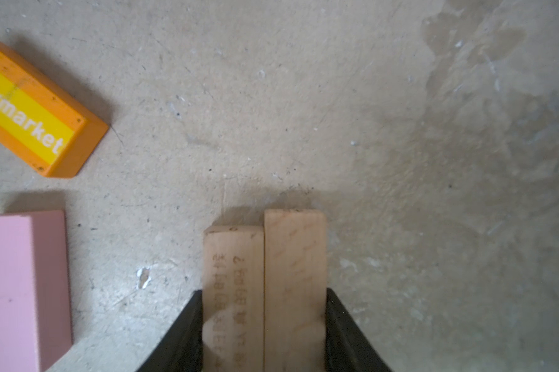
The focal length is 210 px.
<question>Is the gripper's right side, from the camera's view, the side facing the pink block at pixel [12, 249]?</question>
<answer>No</answer>
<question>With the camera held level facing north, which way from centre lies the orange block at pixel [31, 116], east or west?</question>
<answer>West</answer>
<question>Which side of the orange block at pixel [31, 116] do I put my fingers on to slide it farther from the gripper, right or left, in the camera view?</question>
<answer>Right</answer>
